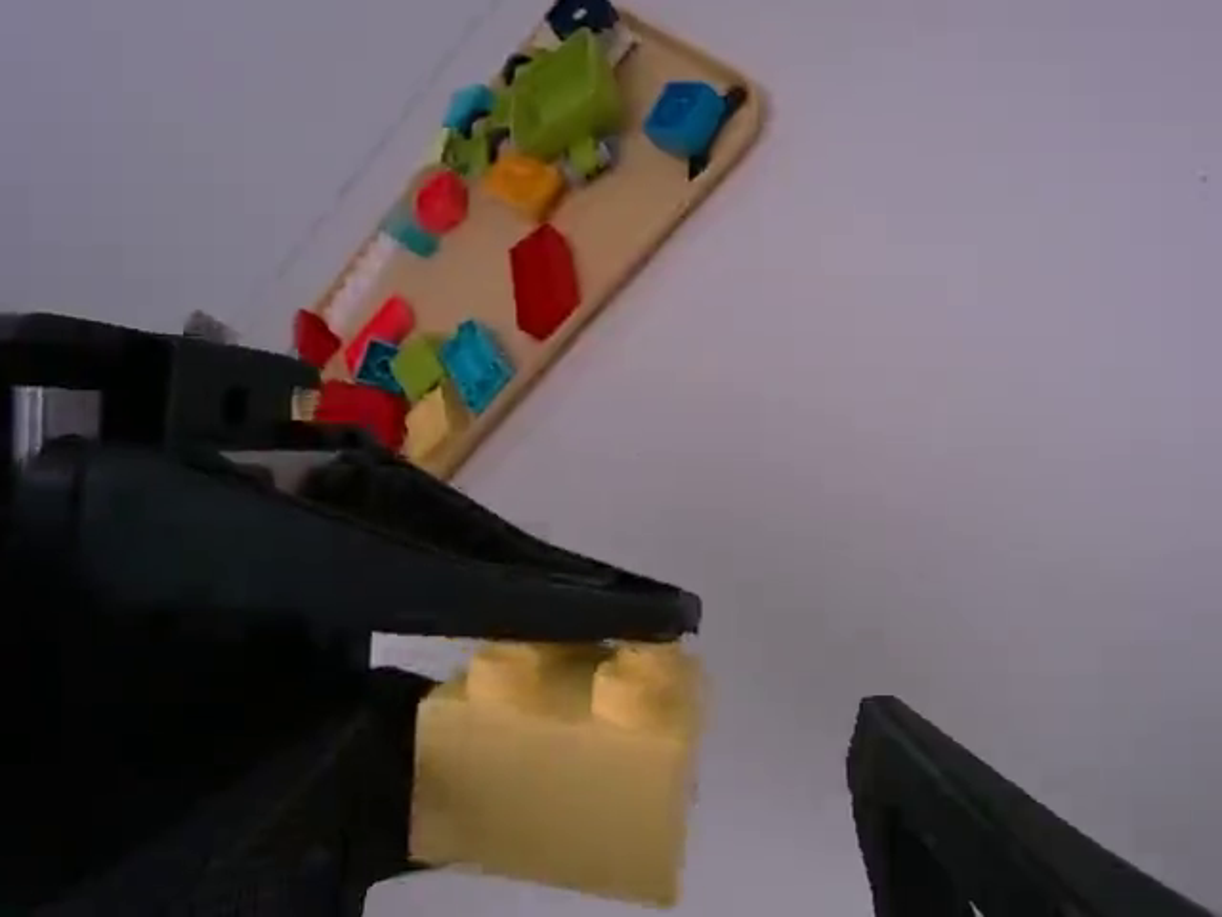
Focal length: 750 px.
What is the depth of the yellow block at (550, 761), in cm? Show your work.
Actual size ≈ 3.3 cm
Edge pixels: (414, 747), (695, 777)
Size in the image = √((695 − 414)² + (777 − 747)²) = 283 px
Depth = focal length × actual size / size in the image = 750 × 3.3 / 283 = 8.7 cm
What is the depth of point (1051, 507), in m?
0.256
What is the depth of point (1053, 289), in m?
0.281
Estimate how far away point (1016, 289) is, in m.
0.290
